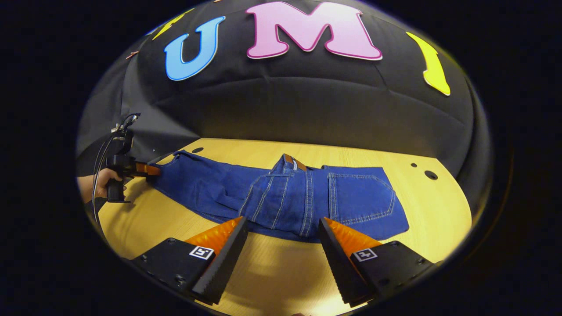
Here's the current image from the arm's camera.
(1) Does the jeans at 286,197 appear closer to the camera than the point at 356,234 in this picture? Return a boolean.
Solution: False
